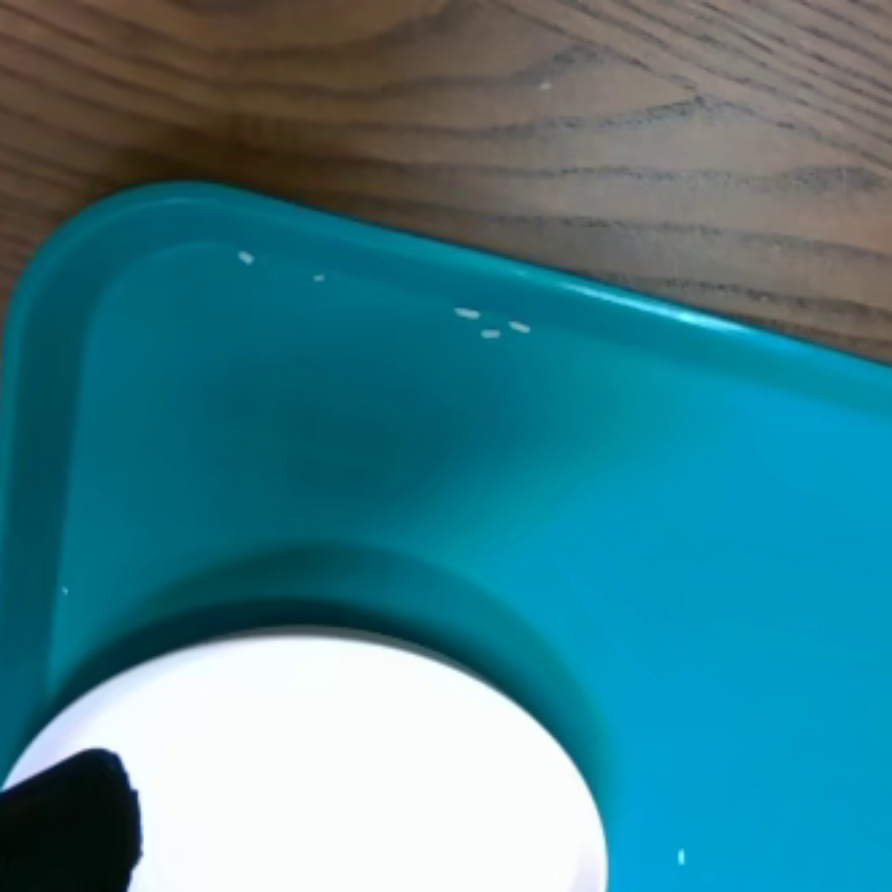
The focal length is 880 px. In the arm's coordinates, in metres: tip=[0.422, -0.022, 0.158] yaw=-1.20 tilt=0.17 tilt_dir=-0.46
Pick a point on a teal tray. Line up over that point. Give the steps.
Teal tray: at (833, 585)
Spot straight below the gripper: (483, 416)
Offset right in the picture ≈ 0.109 m
Offset up in the picture ≈ -0.056 m
Picture right, in the arm's axes = (cos(yaw), sin(yaw)) = (cos(-1.20), sin(-1.20)) = (0.362, -0.932)
Picture up, in the arm's axes = (-sin(yaw), cos(yaw)) = (0.932, 0.362)
Move = offset right × picture right + offset up × picture up = 0.109 × (0.362, -0.932) + (-0.056) × (0.932, 0.362) = (-0.013, -0.122) m
New position = tip + move = (0.422, -0.022) + (-0.013, -0.122) = (0.409, -0.144) m
Distance to move = √((-0.013)² + (-0.122)²) = 0.123 m
Lined up before the move (within 0.02 m)? 0.123 ≥ 0.02, so no
